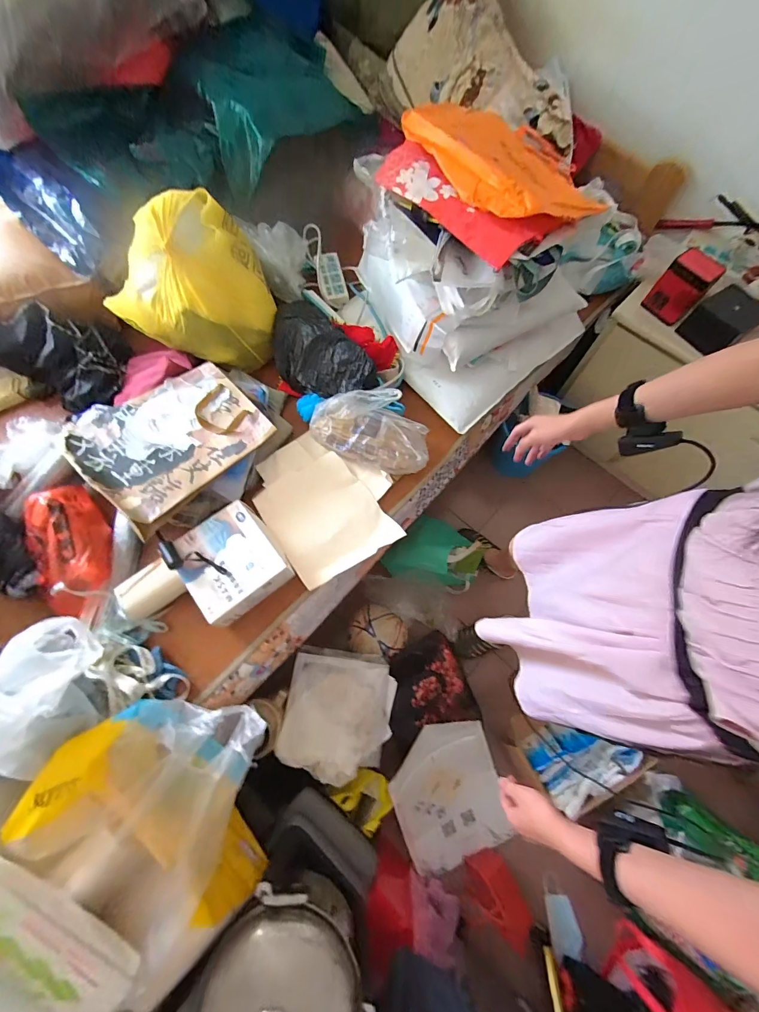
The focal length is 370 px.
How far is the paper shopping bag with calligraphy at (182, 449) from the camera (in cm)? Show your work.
Edges: (93, 490), (230, 378)
Actual span ≈ 42.1 cm
Span in the image = √((230 - 93)² + (490 - 378)²) = 177 px
Depth = focal length × actual span / span in the image = 370 × 42.1 / 177 = 88.0 cm
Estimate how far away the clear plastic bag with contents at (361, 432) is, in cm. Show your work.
Edges: (309, 432), (428, 432)
Actual span ≈ 31.1 cm
Span in the image = 428 - 309 = 119 px
Depth = focal length × actual span / span in the image = 370 × 31.1 / 119 = 96.7 cm
